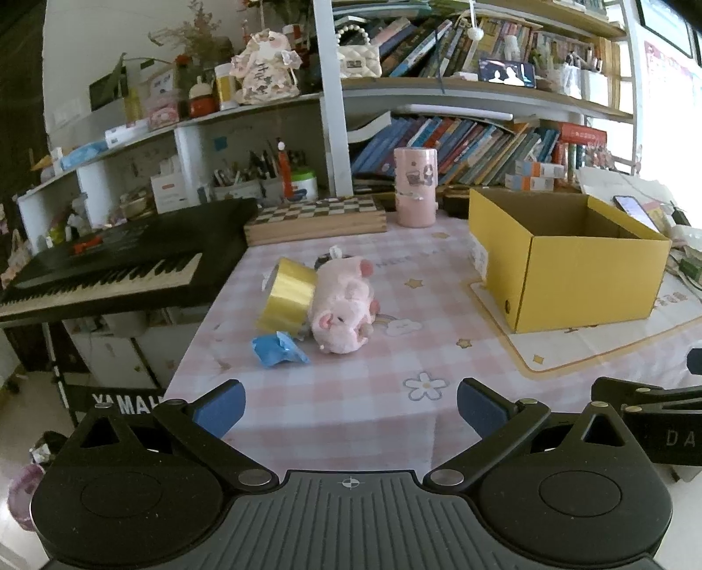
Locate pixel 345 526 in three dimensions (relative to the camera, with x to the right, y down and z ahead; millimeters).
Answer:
(-1, 39, 47)

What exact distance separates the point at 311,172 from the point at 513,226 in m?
0.613

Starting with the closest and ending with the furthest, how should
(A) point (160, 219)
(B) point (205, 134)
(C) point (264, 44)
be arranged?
(C) point (264, 44), (A) point (160, 219), (B) point (205, 134)

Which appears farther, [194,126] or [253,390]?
[194,126]

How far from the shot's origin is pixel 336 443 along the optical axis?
0.275m

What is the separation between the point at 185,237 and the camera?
2.077 feet

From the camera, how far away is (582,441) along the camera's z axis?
0.063 m

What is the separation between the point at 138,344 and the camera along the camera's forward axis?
1.011 m

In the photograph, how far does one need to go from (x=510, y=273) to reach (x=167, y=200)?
0.887 m

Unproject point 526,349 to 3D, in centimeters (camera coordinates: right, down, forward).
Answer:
(18.5, 4.9, 31.3)

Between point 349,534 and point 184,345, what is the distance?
1151 millimetres

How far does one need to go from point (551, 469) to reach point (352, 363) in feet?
0.903

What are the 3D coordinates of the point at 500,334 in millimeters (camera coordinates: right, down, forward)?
(164, 35, 340)

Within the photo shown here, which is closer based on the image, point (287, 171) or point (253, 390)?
point (253, 390)

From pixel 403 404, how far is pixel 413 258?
0.302m

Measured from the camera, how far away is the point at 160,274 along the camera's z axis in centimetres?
54.5

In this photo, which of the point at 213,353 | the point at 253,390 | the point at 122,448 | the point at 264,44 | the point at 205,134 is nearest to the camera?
the point at 122,448

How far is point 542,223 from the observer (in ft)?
1.525

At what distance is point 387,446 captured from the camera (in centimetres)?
27.8

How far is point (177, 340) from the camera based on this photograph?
1.015 metres

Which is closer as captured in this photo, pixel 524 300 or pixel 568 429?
pixel 568 429

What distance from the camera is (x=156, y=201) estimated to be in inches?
31.85

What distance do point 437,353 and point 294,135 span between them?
84.2 centimetres
